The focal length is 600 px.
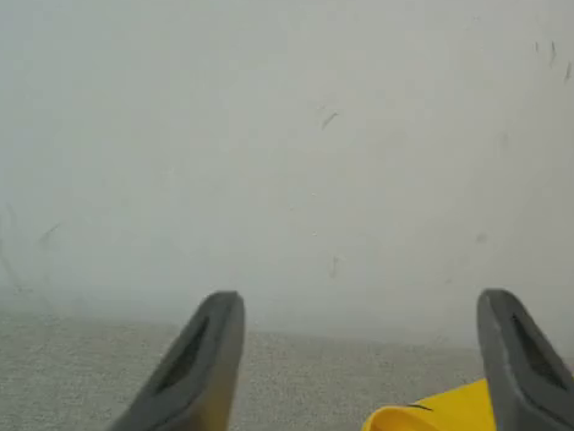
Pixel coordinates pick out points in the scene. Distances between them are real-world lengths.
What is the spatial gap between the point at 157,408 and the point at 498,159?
1.460 ft

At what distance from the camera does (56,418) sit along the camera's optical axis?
11.90 inches

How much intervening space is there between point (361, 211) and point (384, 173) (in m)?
0.038

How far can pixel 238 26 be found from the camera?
17.02 inches

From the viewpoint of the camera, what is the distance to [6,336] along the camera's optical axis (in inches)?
14.47

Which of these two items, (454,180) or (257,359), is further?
(454,180)

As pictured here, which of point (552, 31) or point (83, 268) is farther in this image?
point (83, 268)

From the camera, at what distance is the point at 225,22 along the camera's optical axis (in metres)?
0.431

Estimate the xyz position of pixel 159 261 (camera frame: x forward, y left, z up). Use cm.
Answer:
(51.0, 10.0, -3.7)

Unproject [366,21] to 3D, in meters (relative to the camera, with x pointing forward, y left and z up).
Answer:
(0.431, -0.057, 0.139)

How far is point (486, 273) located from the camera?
0.523 meters

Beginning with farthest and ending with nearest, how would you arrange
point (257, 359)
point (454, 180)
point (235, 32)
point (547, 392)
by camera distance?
point (454, 180) > point (235, 32) > point (257, 359) > point (547, 392)

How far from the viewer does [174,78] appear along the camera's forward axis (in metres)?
0.448

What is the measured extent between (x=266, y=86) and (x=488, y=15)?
172mm

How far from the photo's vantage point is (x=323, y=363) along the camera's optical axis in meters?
0.375

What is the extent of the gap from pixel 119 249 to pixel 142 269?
0.025m

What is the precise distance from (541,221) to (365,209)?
0.514ft

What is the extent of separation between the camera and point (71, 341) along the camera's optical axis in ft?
1.220

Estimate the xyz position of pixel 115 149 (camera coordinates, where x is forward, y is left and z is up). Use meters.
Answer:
(0.470, 0.124, 0.048)

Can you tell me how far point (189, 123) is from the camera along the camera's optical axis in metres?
0.462

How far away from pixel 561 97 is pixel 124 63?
0.328 metres

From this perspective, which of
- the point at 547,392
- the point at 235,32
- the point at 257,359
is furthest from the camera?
the point at 235,32
